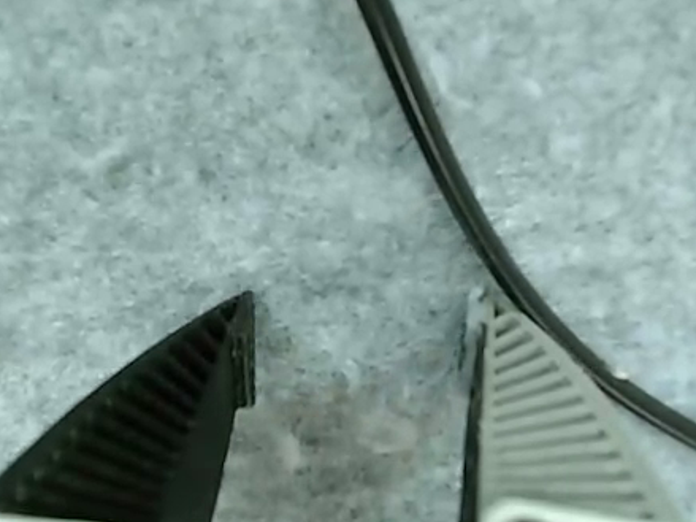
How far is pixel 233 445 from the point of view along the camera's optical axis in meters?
0.137

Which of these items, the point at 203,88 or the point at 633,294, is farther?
the point at 633,294

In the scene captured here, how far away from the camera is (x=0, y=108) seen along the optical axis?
0.340 ft

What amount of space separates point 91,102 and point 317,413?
6.9 centimetres

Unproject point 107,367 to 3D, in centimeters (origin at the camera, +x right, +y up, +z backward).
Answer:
(-4.3, -1.9, -12.8)

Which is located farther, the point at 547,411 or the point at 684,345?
the point at 684,345

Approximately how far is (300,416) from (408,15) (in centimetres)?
7.5

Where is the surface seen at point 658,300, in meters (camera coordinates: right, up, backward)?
(0.052, -0.006, -0.126)

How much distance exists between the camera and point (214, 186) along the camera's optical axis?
11.1 centimetres

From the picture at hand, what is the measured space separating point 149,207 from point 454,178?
4.8cm

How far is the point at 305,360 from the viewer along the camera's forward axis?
0.129 metres

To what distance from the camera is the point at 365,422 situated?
13.6 centimetres

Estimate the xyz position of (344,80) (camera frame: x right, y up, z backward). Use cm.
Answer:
(0.0, 2.7, -10.4)

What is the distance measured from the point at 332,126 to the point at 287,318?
0.117ft

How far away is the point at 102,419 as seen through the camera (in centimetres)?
9.1

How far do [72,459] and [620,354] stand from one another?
0.304 ft

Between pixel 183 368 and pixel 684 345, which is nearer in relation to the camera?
pixel 183 368

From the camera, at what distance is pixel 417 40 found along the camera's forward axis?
10.2 cm

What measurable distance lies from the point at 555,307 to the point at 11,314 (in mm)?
93

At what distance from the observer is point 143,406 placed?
95 mm

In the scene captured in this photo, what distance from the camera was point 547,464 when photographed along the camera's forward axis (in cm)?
8.7
